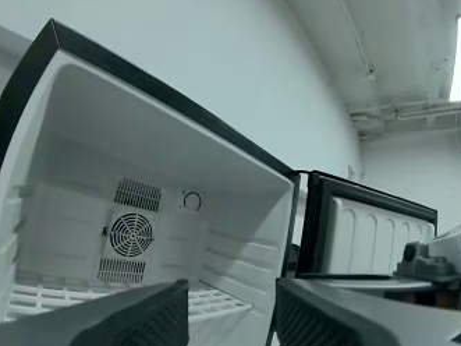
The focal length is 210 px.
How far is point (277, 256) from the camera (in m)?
0.353
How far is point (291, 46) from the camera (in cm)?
165.8
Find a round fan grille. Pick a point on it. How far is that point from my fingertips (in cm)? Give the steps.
Where the fingertips would meet: at (247, 275), depth ~ 11.0 cm
Round fan grille: at (127, 233), depth ~ 36.2 cm
Ahead = object depth - fingertip depth = 36.2 - 11.0 = 25.2 cm
Right of the fingertips ~ -20.5 cm
Down from the fingertips ~ 5.0 cm
Distance = sqrt(ahead**2 + right**2 + down**2) = sqrt(25.2**2 + (-20.5)**2 + 5.0**2) = 32.9 cm
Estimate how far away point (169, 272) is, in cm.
42.4
